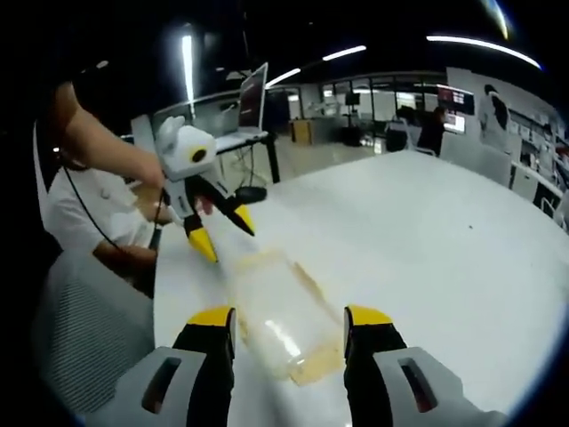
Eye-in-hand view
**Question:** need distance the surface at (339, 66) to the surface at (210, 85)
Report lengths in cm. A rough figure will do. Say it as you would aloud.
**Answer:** Three hundred thirty-two centimetres.

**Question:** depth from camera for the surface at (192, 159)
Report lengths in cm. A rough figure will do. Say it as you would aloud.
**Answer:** Twenty-two centimetres.

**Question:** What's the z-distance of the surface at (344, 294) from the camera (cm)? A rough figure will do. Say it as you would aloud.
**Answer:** Twenty-two centimetres.

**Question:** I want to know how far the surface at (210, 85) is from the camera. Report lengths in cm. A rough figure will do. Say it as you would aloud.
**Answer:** Three hundred fifty centimetres.

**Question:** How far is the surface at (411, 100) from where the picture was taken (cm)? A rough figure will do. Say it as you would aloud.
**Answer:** Three hundred two centimetres.

